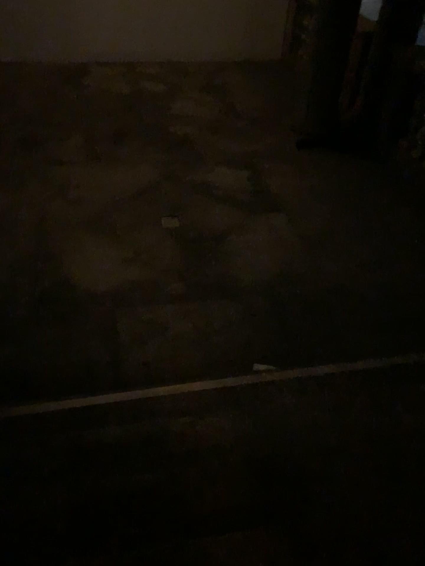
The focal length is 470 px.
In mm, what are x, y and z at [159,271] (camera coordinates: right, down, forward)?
(-372, -36, 3332)

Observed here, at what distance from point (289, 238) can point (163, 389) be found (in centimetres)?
180

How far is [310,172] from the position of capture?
15.2ft

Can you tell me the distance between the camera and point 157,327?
115 inches

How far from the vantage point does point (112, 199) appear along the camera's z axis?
4047mm

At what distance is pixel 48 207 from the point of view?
388 centimetres

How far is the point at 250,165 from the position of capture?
4.67 meters

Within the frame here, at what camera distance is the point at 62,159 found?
4555 mm

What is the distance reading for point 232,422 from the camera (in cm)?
210

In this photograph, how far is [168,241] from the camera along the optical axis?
362cm

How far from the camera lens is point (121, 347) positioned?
2.77 metres

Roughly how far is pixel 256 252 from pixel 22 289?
169 cm

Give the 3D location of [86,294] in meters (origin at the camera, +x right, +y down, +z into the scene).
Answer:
(-0.83, 0.11, 3.11)

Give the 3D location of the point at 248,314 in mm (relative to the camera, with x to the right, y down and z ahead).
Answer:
(236, 241, 3049)

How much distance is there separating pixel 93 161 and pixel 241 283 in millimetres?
2201
